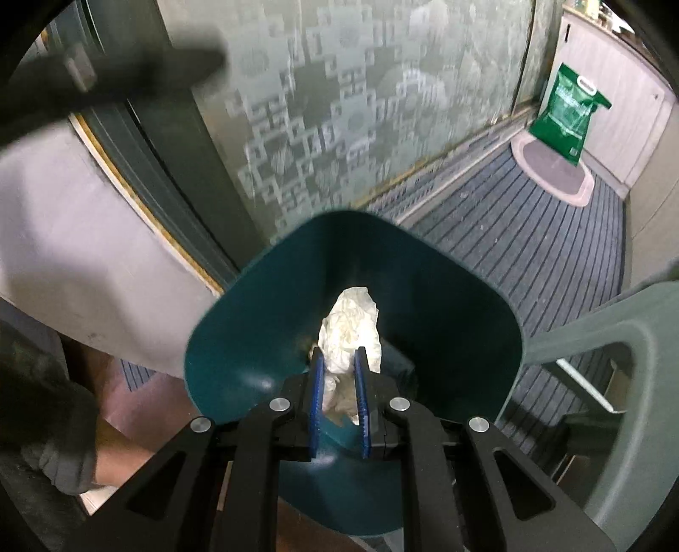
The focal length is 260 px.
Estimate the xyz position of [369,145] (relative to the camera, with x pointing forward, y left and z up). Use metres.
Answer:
(0.331, -0.043, 0.201)

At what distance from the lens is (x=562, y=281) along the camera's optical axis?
47.4cm

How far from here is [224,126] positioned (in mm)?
184

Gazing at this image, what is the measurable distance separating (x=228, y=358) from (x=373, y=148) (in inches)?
13.17

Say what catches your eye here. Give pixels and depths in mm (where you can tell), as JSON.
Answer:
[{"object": "crumpled white tissue", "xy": [350, 331], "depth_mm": 132}, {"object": "open teal bin", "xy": [238, 340], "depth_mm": 242}, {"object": "green bag", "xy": [567, 117]}, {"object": "grey stool", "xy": [637, 382]}]

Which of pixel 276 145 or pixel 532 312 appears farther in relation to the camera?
pixel 532 312

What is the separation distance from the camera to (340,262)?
0.292 meters

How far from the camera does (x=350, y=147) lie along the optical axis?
313 mm

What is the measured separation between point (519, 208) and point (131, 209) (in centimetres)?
81.1

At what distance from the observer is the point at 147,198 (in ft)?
0.504

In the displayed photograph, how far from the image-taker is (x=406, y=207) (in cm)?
51.1

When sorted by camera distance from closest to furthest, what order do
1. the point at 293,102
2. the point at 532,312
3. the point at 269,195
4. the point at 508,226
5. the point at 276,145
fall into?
the point at 293,102 → the point at 276,145 → the point at 269,195 → the point at 532,312 → the point at 508,226

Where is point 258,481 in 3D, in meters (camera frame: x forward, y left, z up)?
(0.047, 0.019, -0.047)

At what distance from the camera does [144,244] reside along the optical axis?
166 mm

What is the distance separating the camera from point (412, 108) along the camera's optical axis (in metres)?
0.325

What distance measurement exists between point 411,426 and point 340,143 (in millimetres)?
320

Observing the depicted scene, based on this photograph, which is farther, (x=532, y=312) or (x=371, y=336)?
(x=532, y=312)

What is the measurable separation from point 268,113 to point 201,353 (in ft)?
0.748
